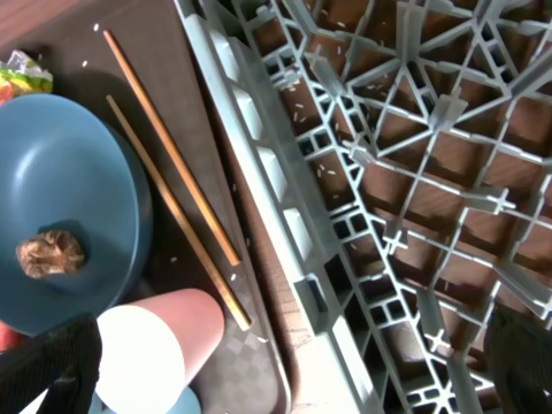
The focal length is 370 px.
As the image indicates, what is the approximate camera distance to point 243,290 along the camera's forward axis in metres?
0.31

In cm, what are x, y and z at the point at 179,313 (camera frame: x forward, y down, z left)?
(26.3, 7.4, 6.6)

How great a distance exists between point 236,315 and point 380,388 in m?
0.13

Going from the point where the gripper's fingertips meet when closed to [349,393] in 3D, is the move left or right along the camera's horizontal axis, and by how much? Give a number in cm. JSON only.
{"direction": "right", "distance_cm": 3.3}

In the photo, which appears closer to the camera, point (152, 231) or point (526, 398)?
point (526, 398)

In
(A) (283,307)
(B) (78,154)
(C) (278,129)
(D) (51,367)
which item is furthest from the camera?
(B) (78,154)

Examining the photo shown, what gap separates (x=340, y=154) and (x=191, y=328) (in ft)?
0.53

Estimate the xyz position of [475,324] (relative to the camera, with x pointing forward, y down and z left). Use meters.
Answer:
(0.250, 0.082, -0.138)

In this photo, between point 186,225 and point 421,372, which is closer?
point 421,372

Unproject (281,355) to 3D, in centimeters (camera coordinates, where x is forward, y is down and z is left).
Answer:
(30.7, 12.2, -0.5)

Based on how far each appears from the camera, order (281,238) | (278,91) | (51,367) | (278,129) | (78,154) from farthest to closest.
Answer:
(78,154), (278,91), (278,129), (281,238), (51,367)

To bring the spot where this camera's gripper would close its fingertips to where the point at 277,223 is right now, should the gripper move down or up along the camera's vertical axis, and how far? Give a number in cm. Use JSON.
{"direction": "up", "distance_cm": 2.6}

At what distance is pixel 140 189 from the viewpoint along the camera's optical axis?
292 mm

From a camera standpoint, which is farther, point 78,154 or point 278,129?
point 78,154

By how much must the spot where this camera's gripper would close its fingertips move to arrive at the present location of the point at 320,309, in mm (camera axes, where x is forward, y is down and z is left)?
(116, 24, -20)

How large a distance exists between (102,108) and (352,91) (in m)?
0.23

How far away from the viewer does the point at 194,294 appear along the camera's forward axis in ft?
1.00

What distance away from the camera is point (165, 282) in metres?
0.34

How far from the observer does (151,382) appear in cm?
24.6

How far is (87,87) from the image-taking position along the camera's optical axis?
0.35 m

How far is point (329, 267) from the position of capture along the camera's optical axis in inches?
10.40

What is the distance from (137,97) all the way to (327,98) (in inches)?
6.76

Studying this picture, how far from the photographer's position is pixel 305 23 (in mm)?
257

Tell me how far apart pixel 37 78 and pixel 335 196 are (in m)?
0.28

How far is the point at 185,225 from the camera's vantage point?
0.32 meters

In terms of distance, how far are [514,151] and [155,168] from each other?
27.7 centimetres

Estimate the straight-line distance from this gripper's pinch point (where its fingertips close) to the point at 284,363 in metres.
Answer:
0.23
